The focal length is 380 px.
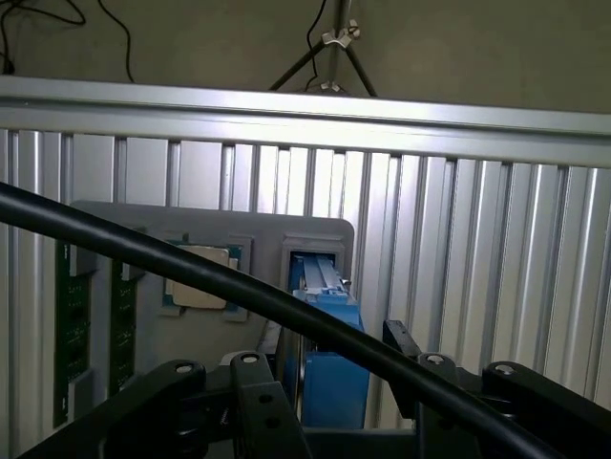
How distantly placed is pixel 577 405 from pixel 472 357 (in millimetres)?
212

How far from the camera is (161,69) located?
1104 mm

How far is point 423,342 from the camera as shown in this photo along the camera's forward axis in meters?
0.276

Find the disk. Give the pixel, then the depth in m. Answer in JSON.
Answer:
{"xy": [329, 378], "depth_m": 0.112}

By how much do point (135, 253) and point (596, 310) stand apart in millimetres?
326

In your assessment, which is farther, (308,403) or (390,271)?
(390,271)

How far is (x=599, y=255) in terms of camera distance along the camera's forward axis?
272 millimetres

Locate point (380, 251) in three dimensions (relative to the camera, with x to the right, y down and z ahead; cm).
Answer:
(5.4, 1.3, 27.2)

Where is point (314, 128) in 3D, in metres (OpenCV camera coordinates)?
(0.007, -0.075, 0.268)

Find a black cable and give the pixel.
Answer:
(286,307)

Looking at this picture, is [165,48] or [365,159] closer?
[365,159]

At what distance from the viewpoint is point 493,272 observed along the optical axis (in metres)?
0.275

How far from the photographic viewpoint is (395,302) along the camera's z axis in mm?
275

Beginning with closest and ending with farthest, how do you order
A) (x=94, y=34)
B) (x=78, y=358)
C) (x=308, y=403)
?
(x=308, y=403)
(x=78, y=358)
(x=94, y=34)

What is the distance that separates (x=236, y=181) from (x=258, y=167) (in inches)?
0.73

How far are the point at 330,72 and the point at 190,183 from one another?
799mm

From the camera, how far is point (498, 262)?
0.274 metres

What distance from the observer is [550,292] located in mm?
274

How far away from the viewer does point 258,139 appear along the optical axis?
10.54 inches
